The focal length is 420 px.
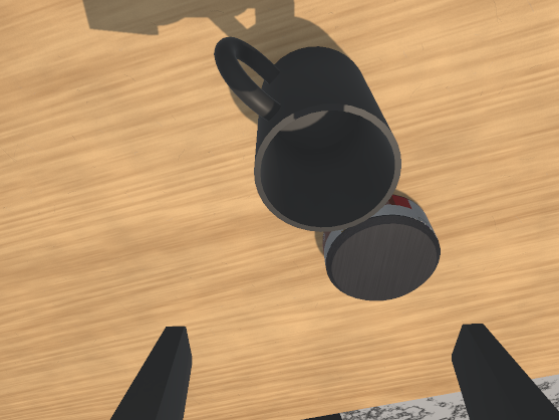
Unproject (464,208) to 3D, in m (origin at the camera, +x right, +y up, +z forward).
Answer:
(0.143, 0.001, 0.323)

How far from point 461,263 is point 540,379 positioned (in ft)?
5.389

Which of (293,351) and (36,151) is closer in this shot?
(36,151)

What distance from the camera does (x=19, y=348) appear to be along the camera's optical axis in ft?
1.365

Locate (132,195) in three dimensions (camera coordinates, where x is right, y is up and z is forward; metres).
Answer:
(-0.108, 0.011, 0.314)

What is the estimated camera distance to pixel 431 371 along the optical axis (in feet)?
1.468

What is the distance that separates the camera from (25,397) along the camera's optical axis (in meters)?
0.465

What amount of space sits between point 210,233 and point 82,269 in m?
0.115

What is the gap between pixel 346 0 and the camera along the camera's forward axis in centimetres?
23.8

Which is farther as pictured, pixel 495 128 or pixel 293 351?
pixel 293 351

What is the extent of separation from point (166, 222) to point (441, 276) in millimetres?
237

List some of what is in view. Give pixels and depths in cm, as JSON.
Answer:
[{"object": "mug", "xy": [316, 149], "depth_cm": 28.8}, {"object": "can", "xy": [383, 252], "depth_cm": 30.2}]

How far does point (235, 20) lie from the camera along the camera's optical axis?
0.244m

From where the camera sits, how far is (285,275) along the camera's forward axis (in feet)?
1.192

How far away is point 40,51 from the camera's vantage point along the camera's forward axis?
0.834 ft

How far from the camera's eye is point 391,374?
0.450 meters

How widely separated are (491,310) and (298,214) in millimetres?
271
